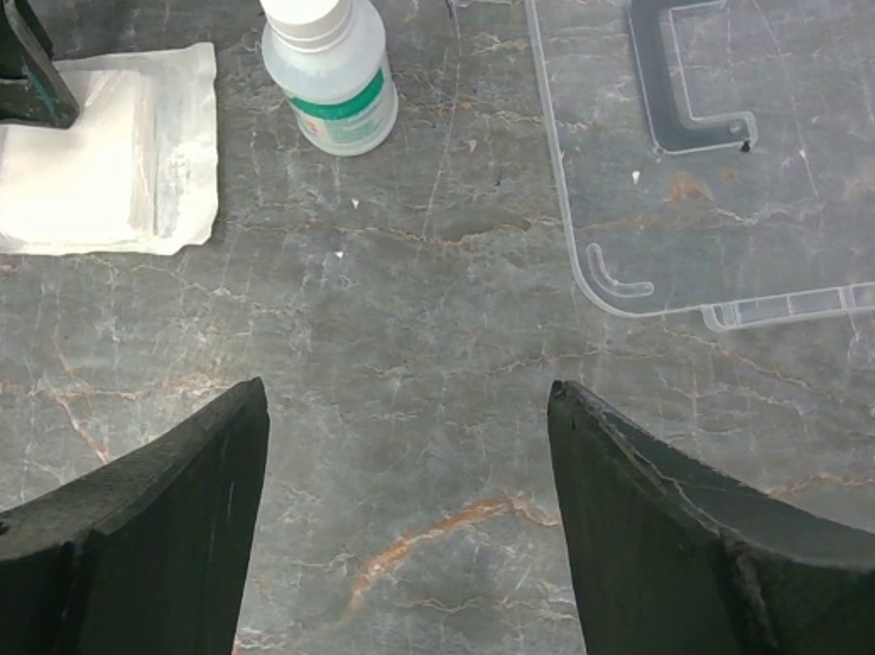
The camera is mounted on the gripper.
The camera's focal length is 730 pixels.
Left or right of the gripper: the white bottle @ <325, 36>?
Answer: left
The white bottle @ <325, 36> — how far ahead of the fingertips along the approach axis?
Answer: 5.6 inches
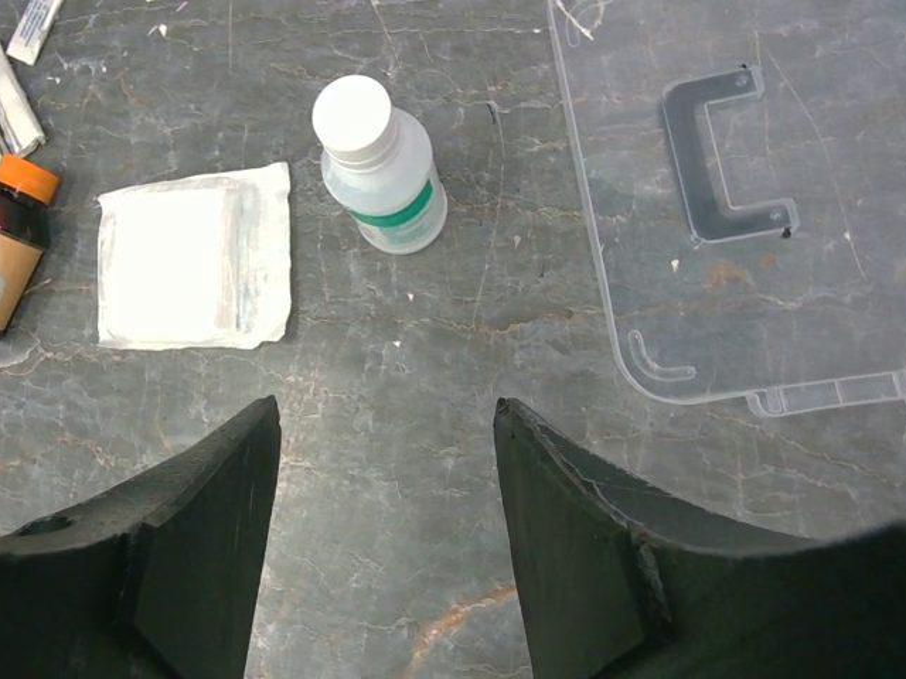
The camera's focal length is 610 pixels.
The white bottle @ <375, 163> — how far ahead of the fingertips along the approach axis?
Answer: 4.3 inches
